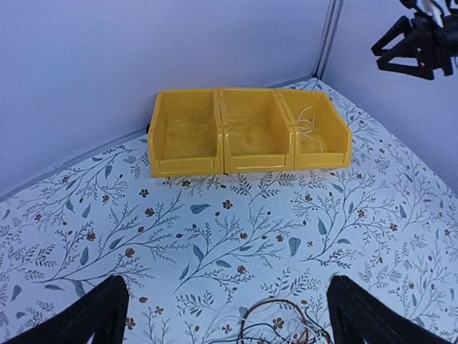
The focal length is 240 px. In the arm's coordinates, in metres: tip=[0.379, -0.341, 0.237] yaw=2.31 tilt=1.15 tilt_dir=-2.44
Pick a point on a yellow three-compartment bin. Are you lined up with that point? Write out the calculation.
Yellow three-compartment bin: pixel (225, 130)
Going straight down, the gripper lands at: (213, 325)
Error right in the image ~ 0.008 m
Error up in the image ~ 0.277 m
Image right, in the arm's axes = (cos(yaw), sin(yaw)) = (cos(2.31), sin(2.31)) = (-0.674, 0.739)
Image up, in the arm's axes = (-sin(yaw), cos(yaw)) = (-0.739, -0.674)
Move = error right * image right + error up * image up = 0.008 * (-0.674, 0.739) + 0.277 * (-0.739, -0.674) = (-0.210, -0.181) m
Target = tip + move = (0.379, -0.341) + (-0.210, -0.181) = (0.169, -0.522) m
Length of the move = sqrt((-0.210)**2 + (-0.181)**2) = 0.277 m
Lined up (within 0.02 m)? 0.277 >= 0.02, so no
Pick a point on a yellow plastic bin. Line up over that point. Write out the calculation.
Yellow plastic bin: pixel (184, 135)
Going straight down, the gripper lands at: (213, 325)
Error right in the image ~ -0.068 m
Error up in the image ~ 0.344 m
Image right, in the arm's axes = (cos(yaw), sin(yaw)) = (cos(2.31), sin(2.31)) = (-0.674, 0.739)
Image up, in the arm's axes = (-sin(yaw), cos(yaw)) = (-0.739, -0.674)
Move = error right * image right + error up * image up = -0.068 * (-0.674, 0.739) + 0.344 * (-0.739, -0.674) = (-0.208, -0.282) m
Target = tip + move = (0.379, -0.341) + (-0.208, -0.282) = (0.171, -0.623) m
Length of the move = sqrt((-0.208)**2 + (-0.282)**2) = 0.350 m
Lined up before moving (within 0.02 m)? 0.350 >= 0.02, so no
